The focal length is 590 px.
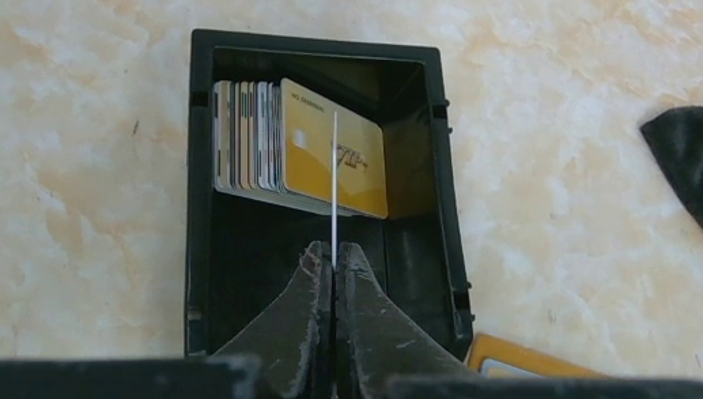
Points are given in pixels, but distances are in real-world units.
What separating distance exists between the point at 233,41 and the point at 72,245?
133 mm

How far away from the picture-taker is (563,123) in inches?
15.55

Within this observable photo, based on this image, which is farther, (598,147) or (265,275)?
(598,147)

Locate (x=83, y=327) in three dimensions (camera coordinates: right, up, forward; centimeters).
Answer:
(-13.2, -6.3, 28.5)

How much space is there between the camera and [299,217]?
0.326m

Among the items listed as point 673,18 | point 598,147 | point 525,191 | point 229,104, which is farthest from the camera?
point 673,18

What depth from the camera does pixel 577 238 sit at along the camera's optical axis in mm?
375

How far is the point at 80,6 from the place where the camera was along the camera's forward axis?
1.066 feet

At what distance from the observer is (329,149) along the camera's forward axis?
11.34 inches

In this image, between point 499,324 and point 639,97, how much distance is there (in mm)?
201

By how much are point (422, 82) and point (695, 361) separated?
0.842 ft

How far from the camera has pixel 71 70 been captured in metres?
0.315

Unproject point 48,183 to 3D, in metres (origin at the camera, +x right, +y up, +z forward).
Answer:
(-0.156, 0.008, 0.297)

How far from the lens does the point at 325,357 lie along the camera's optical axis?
0.284 ft

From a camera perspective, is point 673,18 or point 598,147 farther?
point 673,18

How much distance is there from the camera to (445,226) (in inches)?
10.65

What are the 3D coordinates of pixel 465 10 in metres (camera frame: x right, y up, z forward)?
(0.077, 0.129, 0.397)

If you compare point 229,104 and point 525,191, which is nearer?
point 229,104

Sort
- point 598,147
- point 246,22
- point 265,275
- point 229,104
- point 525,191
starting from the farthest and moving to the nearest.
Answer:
point 598,147
point 525,191
point 246,22
point 265,275
point 229,104

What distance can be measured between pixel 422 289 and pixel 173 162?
149 mm

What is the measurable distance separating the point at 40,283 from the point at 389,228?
0.593 feet

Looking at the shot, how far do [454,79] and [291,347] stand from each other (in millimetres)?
322

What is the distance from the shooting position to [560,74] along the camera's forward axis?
0.405 metres
